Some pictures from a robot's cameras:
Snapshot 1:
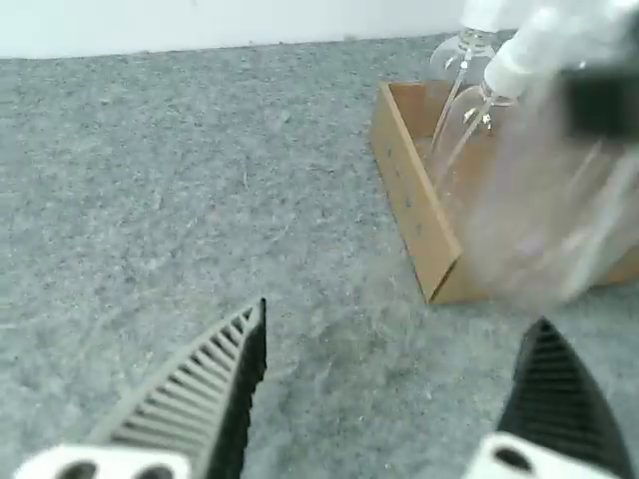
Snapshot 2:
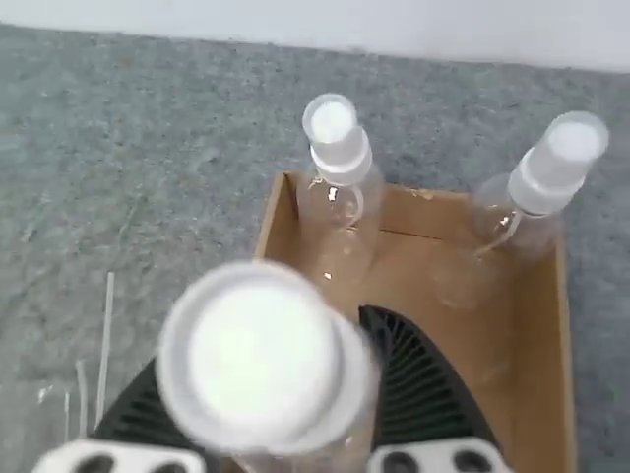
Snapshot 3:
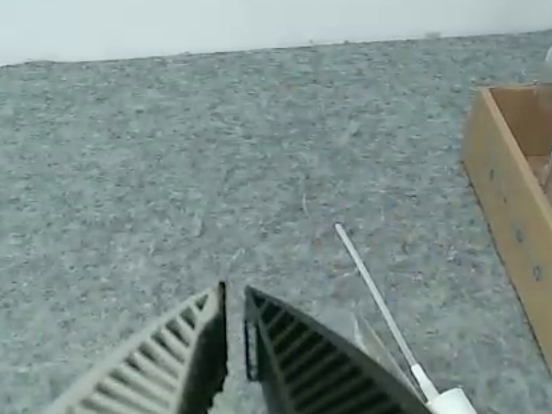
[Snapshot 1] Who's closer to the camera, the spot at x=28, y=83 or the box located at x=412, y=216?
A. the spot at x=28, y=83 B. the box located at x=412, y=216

B. the box located at x=412, y=216

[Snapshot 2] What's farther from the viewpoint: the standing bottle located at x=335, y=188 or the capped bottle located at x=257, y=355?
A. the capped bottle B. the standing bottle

B. the standing bottle

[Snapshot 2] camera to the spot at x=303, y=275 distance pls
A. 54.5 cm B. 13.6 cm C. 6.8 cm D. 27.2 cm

D. 27.2 cm

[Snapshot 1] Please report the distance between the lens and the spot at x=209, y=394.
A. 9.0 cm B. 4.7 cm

A. 9.0 cm

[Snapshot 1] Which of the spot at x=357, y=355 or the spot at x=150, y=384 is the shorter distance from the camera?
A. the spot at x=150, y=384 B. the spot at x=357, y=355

A. the spot at x=150, y=384

